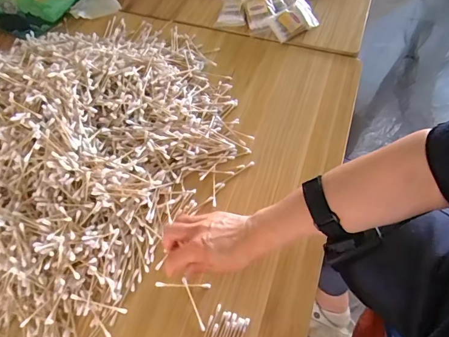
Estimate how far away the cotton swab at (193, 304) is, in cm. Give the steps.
Edges: (183, 277), (204, 331)
Actual span ≈ 7.8 cm
Span in the image = √((204 − 183)² + (331 − 277)²) = 58 px
Focal length ≈ 370 px
Distance from the camera = focal length × actual span ÷ span in the image = 370 × 7.8 ÷ 58 = 49.8 cm
